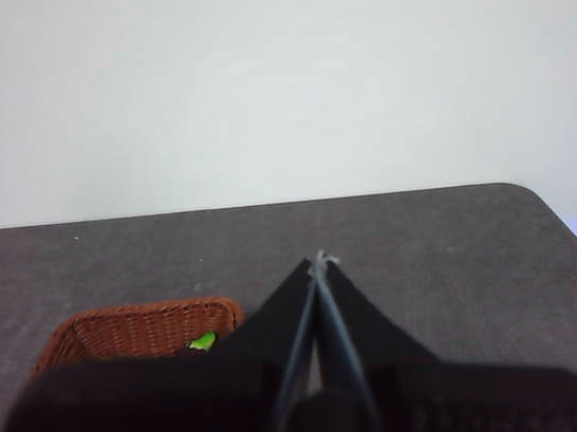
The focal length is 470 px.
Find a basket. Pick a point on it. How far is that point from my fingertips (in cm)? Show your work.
Where the fingertips would meet: pixel (321, 268), depth ≈ 13.4 cm
Basket: pixel (135, 332), depth ≈ 52.1 cm
Forward = object depth - fingertip depth = 52.1 - 13.4 = 38.7 cm
Right of the fingertips ≈ -20.3 cm
Down from the fingertips ≈ 14.3 cm
Straight-line distance = sqrt(forward^2 + right^2 + down^2) = sqrt(38.7^2 + (-20.3)^2 + 14.3^2) = 46.0 cm
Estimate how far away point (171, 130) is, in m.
0.731
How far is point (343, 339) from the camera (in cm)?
8.9
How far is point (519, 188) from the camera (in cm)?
82.6
